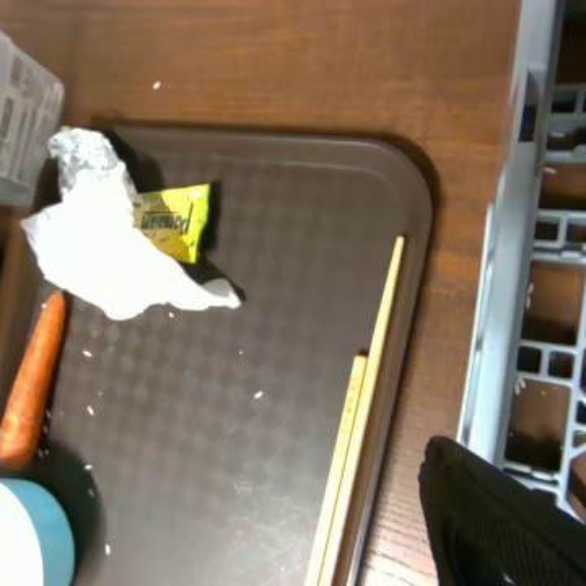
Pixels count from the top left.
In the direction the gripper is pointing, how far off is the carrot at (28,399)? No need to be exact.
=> 25 centimeters from the fingertips.
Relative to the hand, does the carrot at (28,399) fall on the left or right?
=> I'd say left.
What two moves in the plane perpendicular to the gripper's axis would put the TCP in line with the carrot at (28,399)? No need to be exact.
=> Shift 14 centimeters left and 16 centimeters down.
